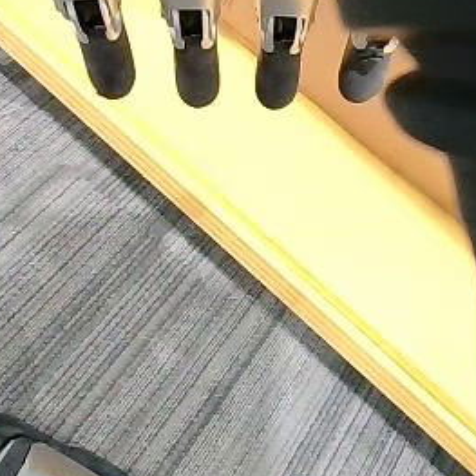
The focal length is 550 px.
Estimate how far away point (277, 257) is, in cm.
45.6
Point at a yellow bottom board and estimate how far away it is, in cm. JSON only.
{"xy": [342, 241], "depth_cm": 47.6}
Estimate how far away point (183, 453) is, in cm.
56.8
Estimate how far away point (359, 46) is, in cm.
13.4
